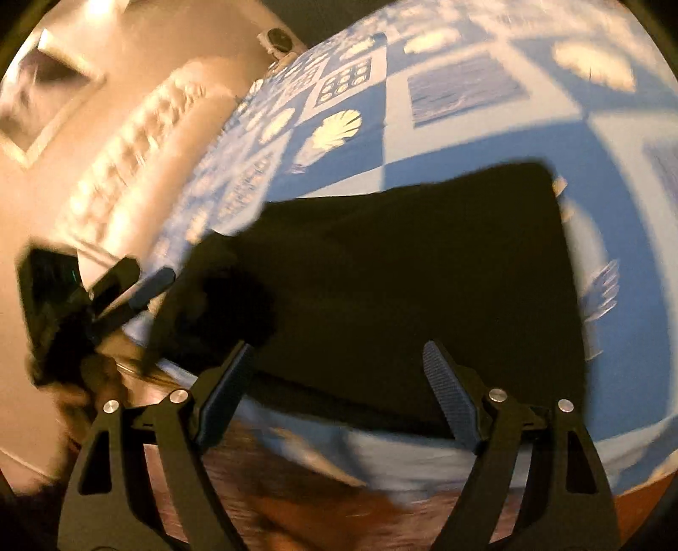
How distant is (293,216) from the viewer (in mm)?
296

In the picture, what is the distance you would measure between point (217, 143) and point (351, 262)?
1.233 meters

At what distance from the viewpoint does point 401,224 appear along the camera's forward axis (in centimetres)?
20.0

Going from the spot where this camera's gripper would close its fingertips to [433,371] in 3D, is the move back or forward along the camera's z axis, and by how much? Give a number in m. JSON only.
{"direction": "back", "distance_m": 0.025}

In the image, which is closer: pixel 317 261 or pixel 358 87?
pixel 317 261

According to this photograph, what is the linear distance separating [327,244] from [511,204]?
15.8 centimetres

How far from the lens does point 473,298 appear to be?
0.149 metres

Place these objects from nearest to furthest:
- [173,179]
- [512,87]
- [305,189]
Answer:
[512,87] → [305,189] → [173,179]

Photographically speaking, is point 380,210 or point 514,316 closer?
point 514,316

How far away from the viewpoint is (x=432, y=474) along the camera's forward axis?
118mm

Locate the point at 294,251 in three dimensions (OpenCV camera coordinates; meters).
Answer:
(-0.044, -0.024, 0.252)

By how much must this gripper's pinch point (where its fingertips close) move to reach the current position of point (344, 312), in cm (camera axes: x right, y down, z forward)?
(0.3, -0.9, 6.7)

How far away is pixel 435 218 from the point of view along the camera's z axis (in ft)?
0.610

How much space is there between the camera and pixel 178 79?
1070 mm

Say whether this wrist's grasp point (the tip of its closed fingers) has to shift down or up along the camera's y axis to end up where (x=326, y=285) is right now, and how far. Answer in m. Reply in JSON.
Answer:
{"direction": "up", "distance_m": 0.028}

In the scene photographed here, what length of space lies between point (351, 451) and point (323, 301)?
120 mm

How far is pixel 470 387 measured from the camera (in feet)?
0.249

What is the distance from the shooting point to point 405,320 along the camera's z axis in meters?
0.168

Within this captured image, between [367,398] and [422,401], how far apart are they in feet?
0.122

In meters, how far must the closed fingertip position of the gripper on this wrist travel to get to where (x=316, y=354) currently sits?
0.069

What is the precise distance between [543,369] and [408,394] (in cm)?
8.3

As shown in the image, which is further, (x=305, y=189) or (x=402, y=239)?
(x=305, y=189)

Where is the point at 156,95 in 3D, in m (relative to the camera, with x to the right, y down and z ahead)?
(-1.093, -1.083, 0.991)

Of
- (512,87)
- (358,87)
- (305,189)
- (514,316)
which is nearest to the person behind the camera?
(514,316)

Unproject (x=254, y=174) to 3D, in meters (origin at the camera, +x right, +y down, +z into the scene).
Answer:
(-0.176, -0.209, 0.494)

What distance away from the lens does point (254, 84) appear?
142.2 centimetres

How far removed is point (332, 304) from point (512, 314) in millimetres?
133
